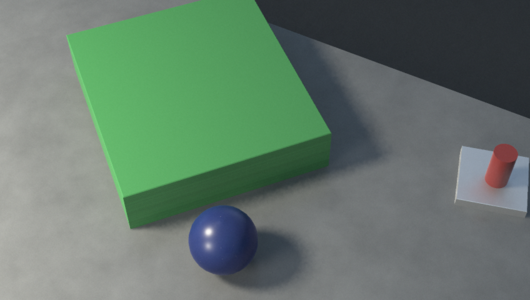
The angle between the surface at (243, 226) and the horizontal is 37°.
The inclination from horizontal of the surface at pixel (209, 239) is 36°.
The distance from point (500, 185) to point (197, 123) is 0.32 metres.
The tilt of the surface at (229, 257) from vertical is 27°.
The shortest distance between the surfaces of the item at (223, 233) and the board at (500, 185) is 0.21 metres.
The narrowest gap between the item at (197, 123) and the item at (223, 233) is 0.03 metres.
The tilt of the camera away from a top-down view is 38°.
